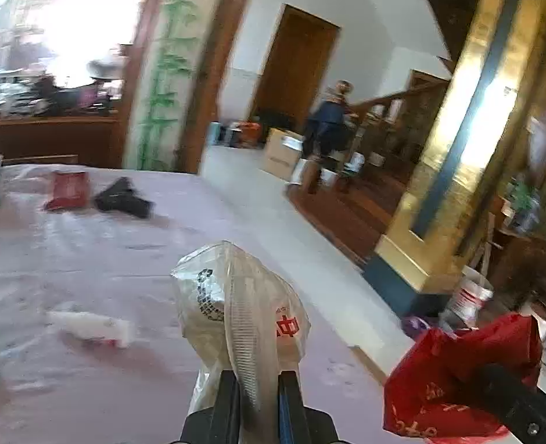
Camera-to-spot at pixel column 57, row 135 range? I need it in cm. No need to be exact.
81cm.
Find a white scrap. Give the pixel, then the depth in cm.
column 93, row 327, 33cm
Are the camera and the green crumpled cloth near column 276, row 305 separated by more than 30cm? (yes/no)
There isn't a green crumpled cloth in this view.
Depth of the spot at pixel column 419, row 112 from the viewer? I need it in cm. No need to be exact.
337cm or so.
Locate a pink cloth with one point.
column 29, row 426
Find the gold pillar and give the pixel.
column 453, row 164
